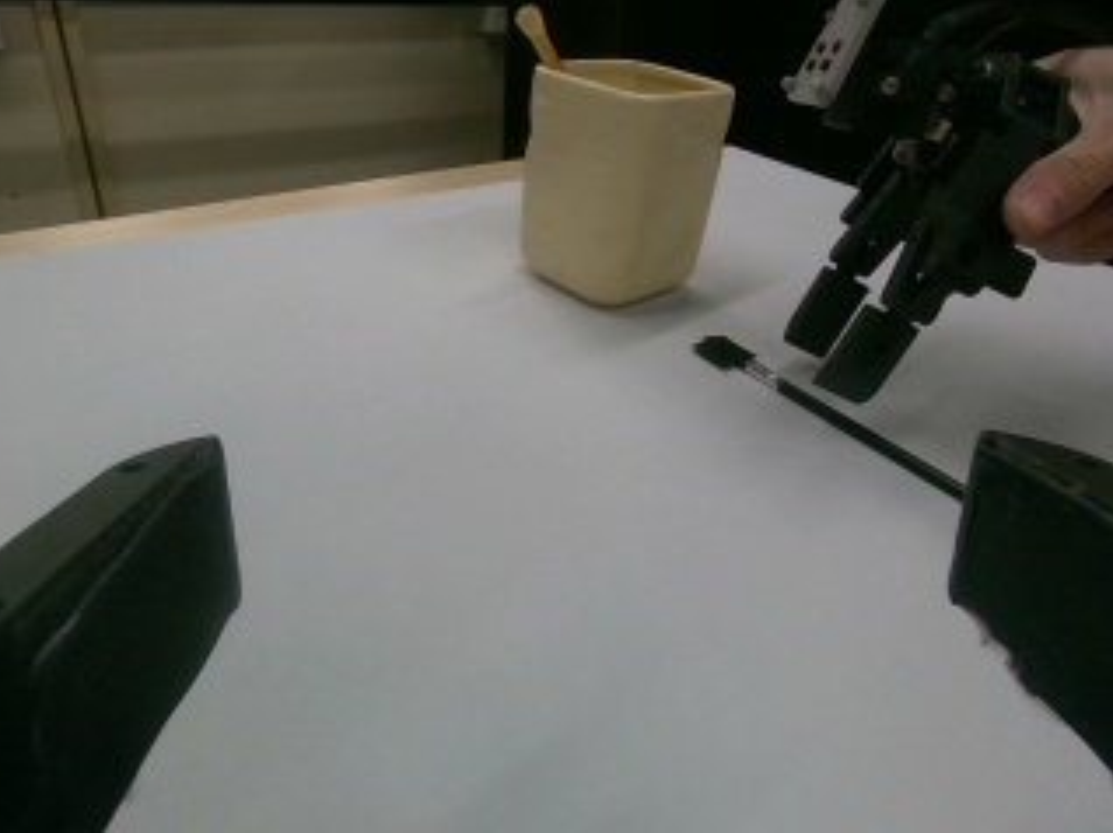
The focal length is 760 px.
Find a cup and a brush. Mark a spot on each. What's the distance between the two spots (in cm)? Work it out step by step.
Cup: pixel (624, 180), depth ≈ 36.3 cm
Brush: pixel (827, 411), depth ≈ 33.9 cm
Difference across the image ≈ 14.1 cm
Depth difference = 36.3 − 33.9 = 2.4 cm
Total distance = √(difference across the image² + depth difference²) = √(14.1² + 2.4²) = 14.3 cm
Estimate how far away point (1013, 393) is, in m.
0.370
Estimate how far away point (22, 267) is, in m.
0.384
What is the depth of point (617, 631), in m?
0.225
